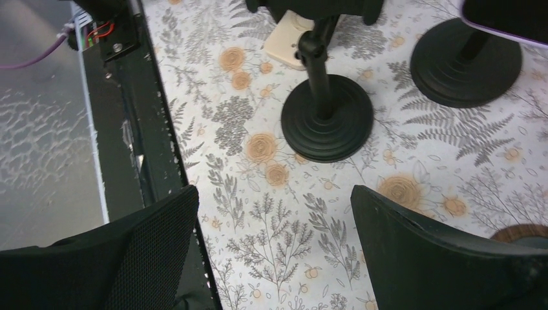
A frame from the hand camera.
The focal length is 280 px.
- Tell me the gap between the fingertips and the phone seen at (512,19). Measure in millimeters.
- Around 184 mm to the phone seen at (512,19).
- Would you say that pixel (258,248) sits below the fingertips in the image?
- Yes.
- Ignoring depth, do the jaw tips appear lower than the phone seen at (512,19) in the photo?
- Yes.
